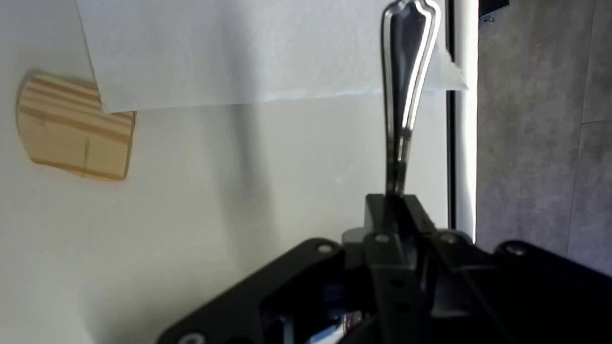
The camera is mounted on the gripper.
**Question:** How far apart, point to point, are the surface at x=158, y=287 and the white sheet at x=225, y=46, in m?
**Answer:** 0.194 meters

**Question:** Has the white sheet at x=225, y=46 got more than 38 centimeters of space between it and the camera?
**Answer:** No

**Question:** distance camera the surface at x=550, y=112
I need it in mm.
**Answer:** 1147 millimeters

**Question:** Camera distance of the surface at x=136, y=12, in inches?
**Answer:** 9.9 inches

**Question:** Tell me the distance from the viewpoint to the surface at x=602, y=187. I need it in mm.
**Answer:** 1226 millimeters

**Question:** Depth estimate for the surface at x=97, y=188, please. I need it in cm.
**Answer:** 29.1 centimeters

